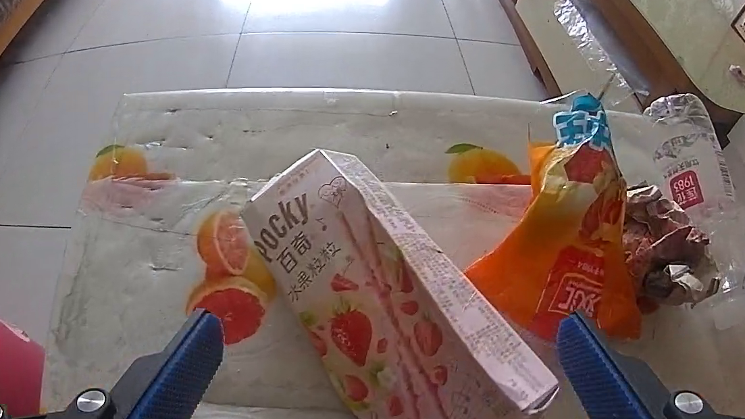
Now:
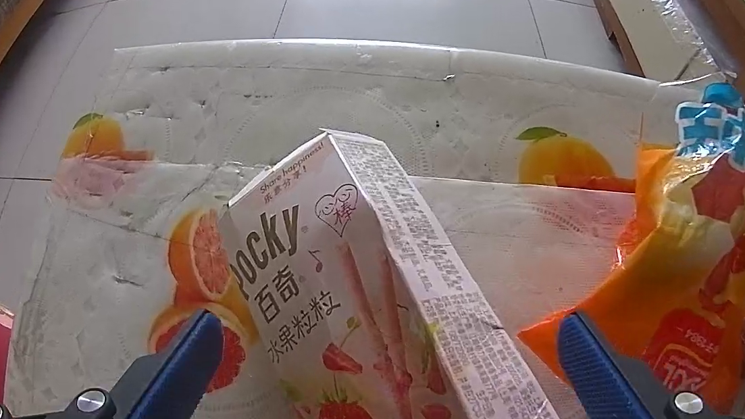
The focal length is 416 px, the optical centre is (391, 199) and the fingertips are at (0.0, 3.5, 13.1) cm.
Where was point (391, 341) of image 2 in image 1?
[375, 266]
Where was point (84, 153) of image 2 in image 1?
[112, 176]
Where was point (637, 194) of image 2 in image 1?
[532, 180]
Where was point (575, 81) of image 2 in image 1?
[489, 109]
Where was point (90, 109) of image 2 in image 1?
[111, 142]
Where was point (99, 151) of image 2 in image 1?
[126, 174]
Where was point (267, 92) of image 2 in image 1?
[261, 128]
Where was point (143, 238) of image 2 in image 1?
[173, 236]
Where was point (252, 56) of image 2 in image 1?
[245, 101]
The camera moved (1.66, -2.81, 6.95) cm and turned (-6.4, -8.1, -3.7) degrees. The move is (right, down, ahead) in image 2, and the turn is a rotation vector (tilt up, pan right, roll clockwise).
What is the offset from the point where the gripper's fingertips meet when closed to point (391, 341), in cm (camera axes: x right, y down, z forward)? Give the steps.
Same point in image 1: (375, 266)
Lens distortion: small
With the camera's turn undone = (375, 266) rotated by (6.4, 8.1, 3.7) degrees = (431, 220)
Parallax in y = 220 − 341 = -121 px
Pixels from centre = 220 − 199 = 21 px
Depth = (focal length × move down − pixels from centre × move ahead) ÷ parallax = (416 × (-2.81) − 21 × 6.95) ÷ (-121) = (-1168.96 − 145.95) ÷ (-121) = -1314.91 ÷ (-121) = 10.9 cm
Right of the camera ≈ 0.0 cm
Down from the camera ≈ 3.9 cm
Offset = (right, down, depth) − fingertips = (0.0, 3.9, 10.9) − (0.0, 3.5, 13.1) = (0.0, 0.4, -2.2) cm
If I closed now, would that point be between the fingertips? yes
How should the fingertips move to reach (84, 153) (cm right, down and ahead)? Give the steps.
Same point in image 1: (112, 176)
Lens distortion: too large to triangulate
Depth by eye ≈ 17.5 cm
Right of the camera ≈ -16.2 cm
Down from the camera ≈ -2.4 cm
Offset = (right, down, depth) − fingertips = (-16.2, -2.4, 17.5) − (0.0, 3.5, 13.1) = (-16.2, -5.9, 4.4) cm
If I closed now, would that point be between the fingertips? no
